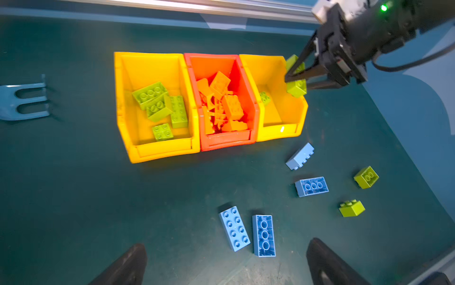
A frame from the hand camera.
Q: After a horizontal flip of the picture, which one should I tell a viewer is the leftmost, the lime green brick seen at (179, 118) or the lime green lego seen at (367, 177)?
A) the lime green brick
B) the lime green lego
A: B
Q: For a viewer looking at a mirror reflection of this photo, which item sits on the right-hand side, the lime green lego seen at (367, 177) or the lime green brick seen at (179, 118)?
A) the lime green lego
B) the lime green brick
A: B
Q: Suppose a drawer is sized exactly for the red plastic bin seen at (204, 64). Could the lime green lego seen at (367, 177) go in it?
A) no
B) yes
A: B
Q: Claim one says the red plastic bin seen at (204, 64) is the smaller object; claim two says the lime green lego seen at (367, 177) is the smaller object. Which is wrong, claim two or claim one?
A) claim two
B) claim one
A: B
